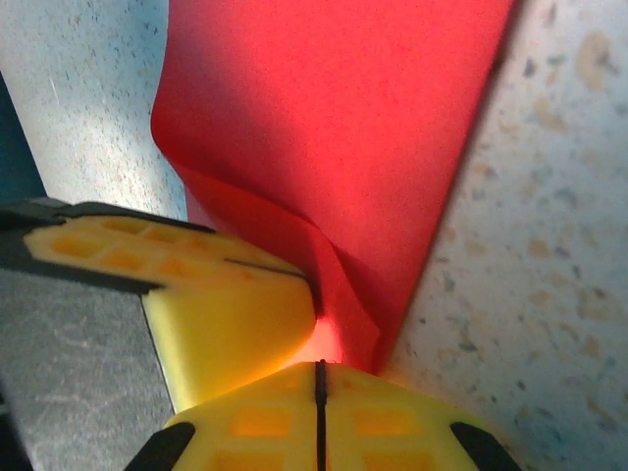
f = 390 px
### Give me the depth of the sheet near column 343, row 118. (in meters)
The depth is 0.071 m.

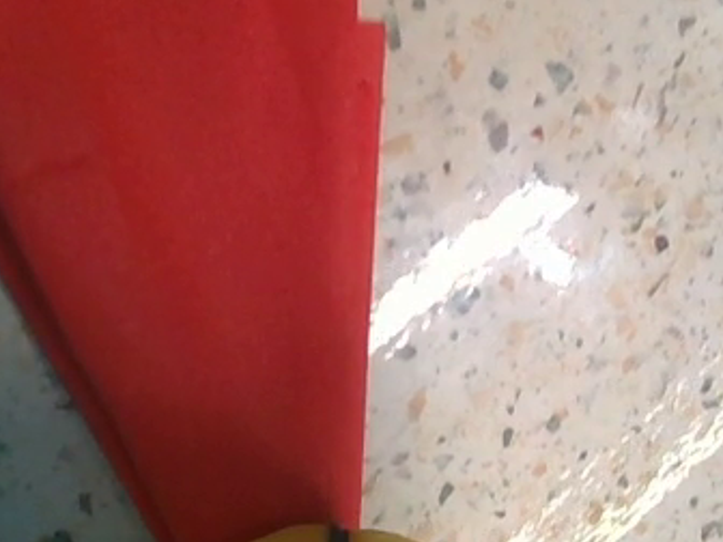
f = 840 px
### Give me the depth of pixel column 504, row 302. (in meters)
The depth is 0.097 m.

